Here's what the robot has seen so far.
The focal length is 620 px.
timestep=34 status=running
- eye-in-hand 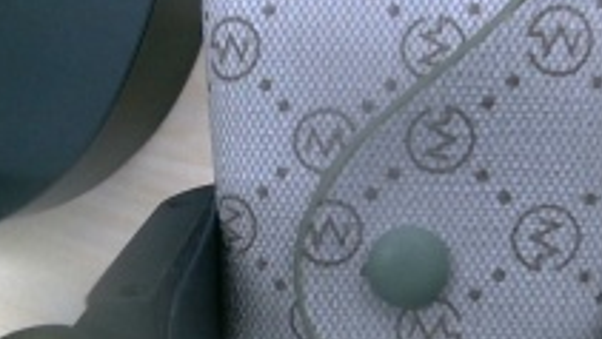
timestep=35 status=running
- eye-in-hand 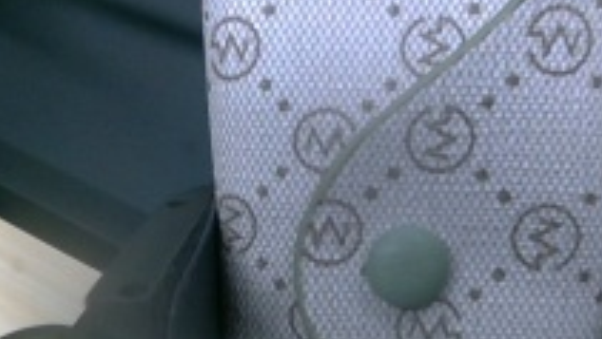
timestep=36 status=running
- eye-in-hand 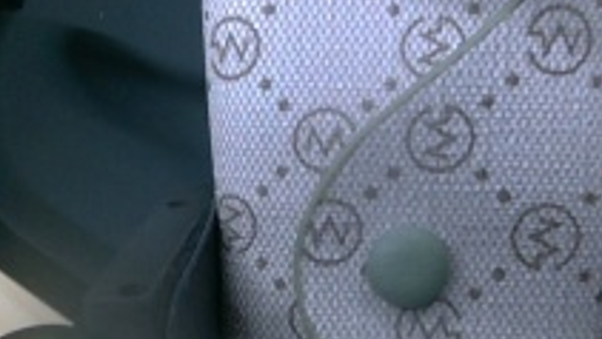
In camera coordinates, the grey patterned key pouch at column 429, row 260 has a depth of 3 inches.
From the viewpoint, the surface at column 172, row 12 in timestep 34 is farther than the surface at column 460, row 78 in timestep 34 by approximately 3 inches.
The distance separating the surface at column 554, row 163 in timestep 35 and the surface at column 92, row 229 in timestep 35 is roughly 9 inches.
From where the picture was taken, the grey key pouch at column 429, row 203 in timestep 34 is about 3 inches away.
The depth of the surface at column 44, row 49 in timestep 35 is 11 inches.
